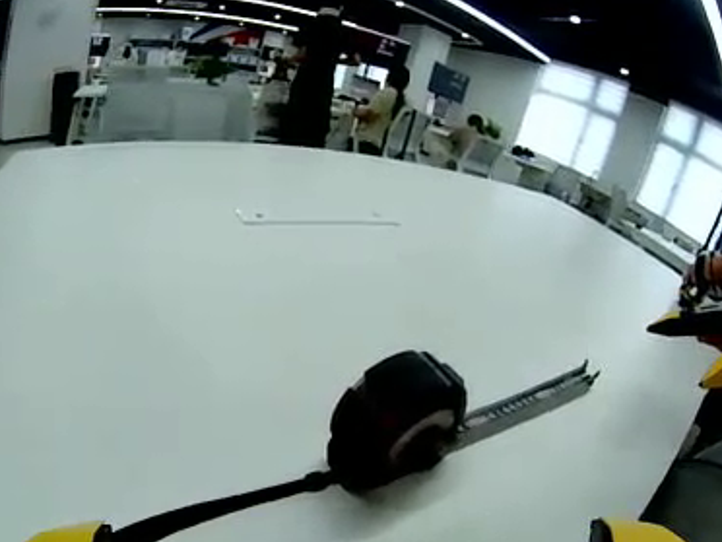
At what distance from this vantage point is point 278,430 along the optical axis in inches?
10.51

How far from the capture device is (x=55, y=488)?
169 millimetres

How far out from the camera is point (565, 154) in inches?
217.42

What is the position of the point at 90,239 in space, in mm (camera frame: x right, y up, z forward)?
(-334, 49, 432)

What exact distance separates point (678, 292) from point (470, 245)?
0.887 metres

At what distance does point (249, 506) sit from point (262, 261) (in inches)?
12.44

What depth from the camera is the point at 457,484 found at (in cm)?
25.7

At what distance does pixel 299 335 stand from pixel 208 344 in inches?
3.34

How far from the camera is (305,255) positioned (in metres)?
0.525

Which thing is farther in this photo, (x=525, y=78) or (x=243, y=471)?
(x=525, y=78)

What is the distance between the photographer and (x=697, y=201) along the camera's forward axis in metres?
3.973

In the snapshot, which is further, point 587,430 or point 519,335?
point 519,335

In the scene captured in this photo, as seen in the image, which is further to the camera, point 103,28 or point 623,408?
point 103,28

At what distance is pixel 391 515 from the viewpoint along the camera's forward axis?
224mm

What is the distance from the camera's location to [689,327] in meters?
0.351

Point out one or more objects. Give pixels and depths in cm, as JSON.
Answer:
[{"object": "case", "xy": [394, 418], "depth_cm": 21.2}]

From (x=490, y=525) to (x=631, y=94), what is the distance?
20.908 ft

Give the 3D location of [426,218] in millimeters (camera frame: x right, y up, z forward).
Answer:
(129, 106, 818)
